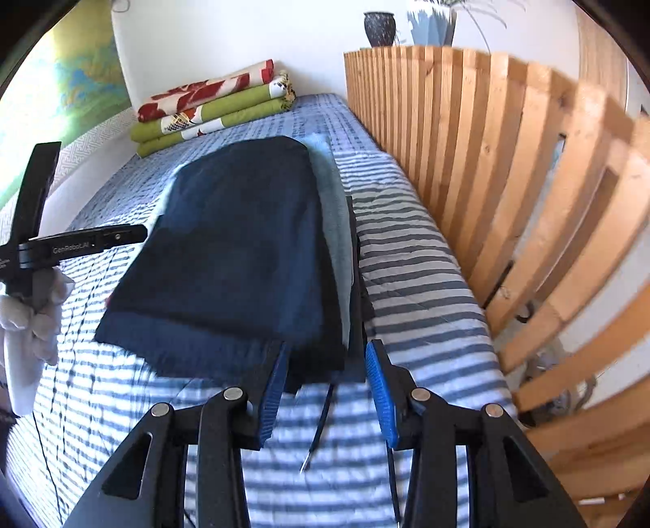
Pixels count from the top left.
**From the camera's point of view, which is nearer: the slatted wooden rail at pixel [487, 171] or the surface at [152, 192]?**
The slatted wooden rail at pixel [487, 171].

**Please estimate how far the slatted wooden rail at pixel [487, 171] lies from the striped bed at pixel [410, 284].**
About 15.7 centimeters.

**Estimate the depth separation of the surface at [137, 148] relative to the striped bed at pixel [410, 284].**
About 62.4 centimeters.

**Is the surface at [142, 164] nearer the camera than the surface at [134, 213], or is it the reverse?**
The surface at [134, 213].

**What's the range from the camera to the surface at [460, 149]?**
About 24.0 centimeters.

**I want to know how far the surface at [265, 120] is from the camera.**
About 92.1 centimeters.

